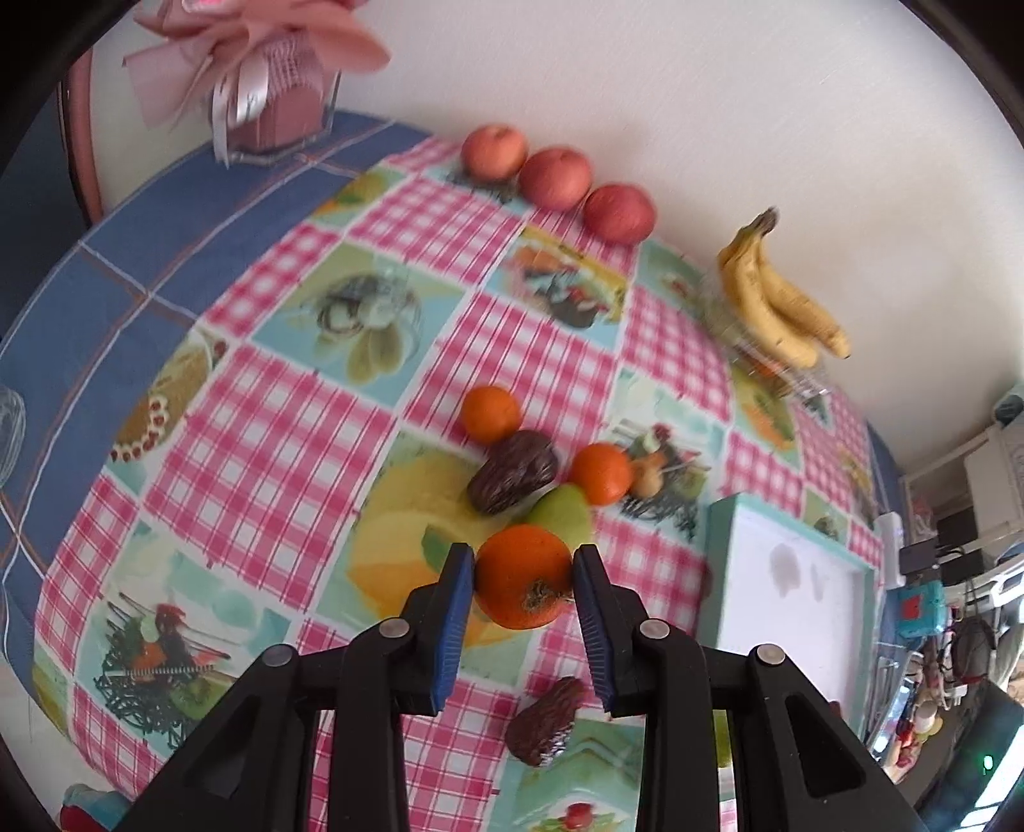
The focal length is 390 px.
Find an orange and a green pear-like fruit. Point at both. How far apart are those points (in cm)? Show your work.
Orange: at (602, 469), depth ≈ 22.4 cm
Green pear-like fruit: at (563, 512), depth ≈ 20.2 cm
Gap in the image plane ≈ 3.3 cm
Depth gap = 22.4 - 20.2 = 2.2 cm
Distance = √(gap in the image plane² + depth gap²) = √(3.3² + 2.2²) = 4.0 cm
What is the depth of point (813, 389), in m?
0.33
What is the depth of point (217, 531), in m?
0.16
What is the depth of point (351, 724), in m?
0.05
